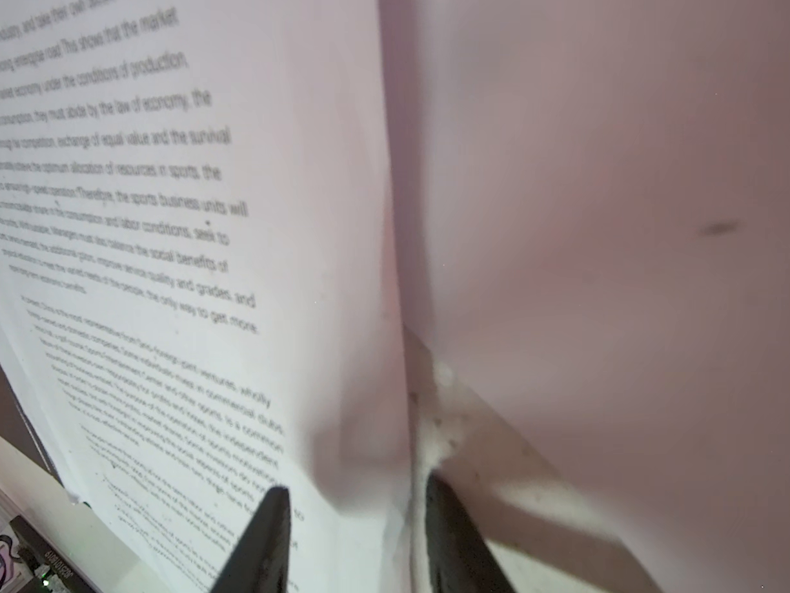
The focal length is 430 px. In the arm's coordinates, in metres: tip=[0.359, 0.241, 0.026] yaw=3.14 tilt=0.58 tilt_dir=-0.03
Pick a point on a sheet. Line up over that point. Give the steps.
Sheet: at (360, 446)
Going straight down, the gripper lands at: (364, 484)
Gap right in the image: about -0.002 m
Gap up in the image: about 0.010 m
Image right, in the arm's axes = (cos(yaw), sin(yaw)) = (cos(3.14), sin(3.14)) = (-1.000, 0.002)
Image up, in the arm's axes = (-sin(yaw), cos(yaw)) = (-0.002, -1.000)
Move = gap right * image right + gap up * image up = -0.002 * (-1.000, 0.002) + 0.010 * (-0.002, -1.000) = (0.002, -0.010) m
New position = tip + move = (0.359, 0.241) + (0.002, -0.010) = (0.361, 0.231) m
Length of the move = sqrt(0.002^2 + (-0.010)^2) = 0.010 m
Already lined up (within 0.02 m)? 0.010 < 0.02, so yes
